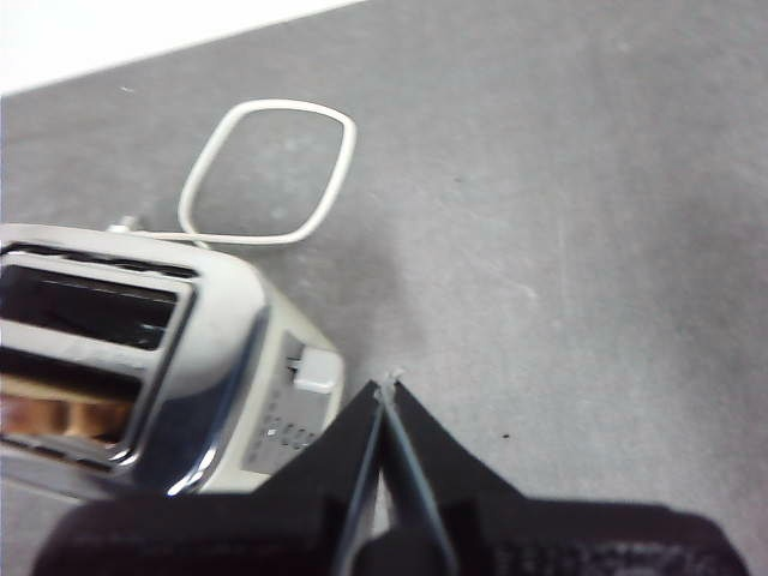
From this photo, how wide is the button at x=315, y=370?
0.028m

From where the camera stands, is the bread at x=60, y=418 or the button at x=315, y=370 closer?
The bread

